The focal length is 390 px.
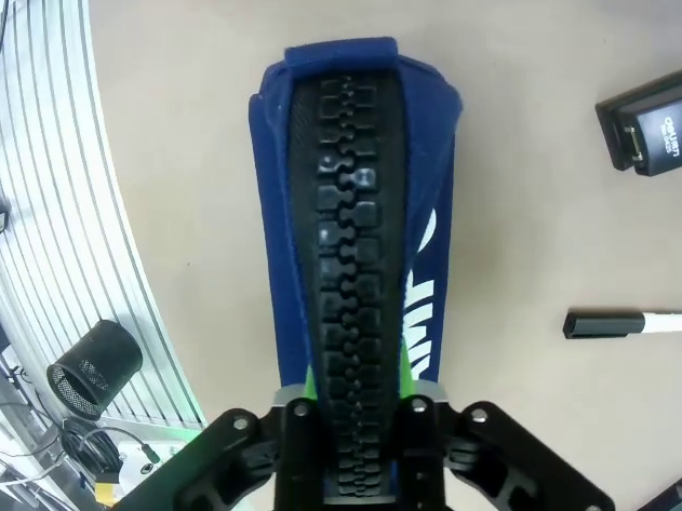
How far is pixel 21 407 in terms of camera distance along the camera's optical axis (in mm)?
472

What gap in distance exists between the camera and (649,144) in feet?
0.379

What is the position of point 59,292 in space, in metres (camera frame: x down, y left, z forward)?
(0.046, 0.366, 0.412)

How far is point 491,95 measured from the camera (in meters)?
0.149

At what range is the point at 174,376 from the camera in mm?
432

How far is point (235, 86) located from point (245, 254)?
0.274 ft

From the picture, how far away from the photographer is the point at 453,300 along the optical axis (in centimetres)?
18.7

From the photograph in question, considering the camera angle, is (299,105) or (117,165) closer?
(299,105)

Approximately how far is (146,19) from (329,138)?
16.1cm

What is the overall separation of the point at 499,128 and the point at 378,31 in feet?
0.219

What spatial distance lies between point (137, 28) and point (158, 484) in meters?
0.199

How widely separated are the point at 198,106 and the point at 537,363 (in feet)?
0.737

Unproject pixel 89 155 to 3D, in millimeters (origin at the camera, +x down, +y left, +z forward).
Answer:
(-106, 263, 337)

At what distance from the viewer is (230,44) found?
15.6cm

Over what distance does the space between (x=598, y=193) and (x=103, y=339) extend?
19.02 inches

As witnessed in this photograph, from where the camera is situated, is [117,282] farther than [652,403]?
Yes

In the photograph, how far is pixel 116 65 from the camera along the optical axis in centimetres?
16.4

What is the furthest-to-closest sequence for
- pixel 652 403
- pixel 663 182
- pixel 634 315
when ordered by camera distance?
pixel 652 403 > pixel 634 315 > pixel 663 182

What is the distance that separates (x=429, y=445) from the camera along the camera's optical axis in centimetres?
8.7

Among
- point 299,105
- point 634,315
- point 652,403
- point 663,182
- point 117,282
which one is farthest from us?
point 117,282

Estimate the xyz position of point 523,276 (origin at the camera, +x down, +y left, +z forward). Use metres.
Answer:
(0.010, -0.090, 0.177)

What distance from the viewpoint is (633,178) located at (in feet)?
0.491

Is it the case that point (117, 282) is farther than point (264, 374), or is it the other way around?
point (117, 282)
